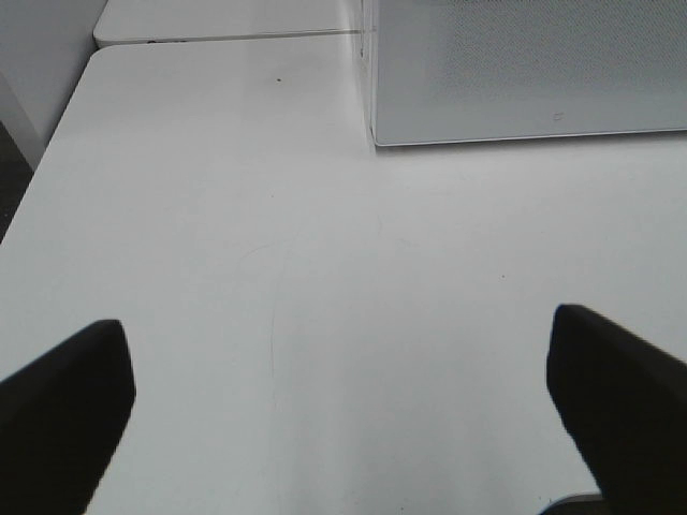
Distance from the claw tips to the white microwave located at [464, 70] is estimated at 40.6 cm.
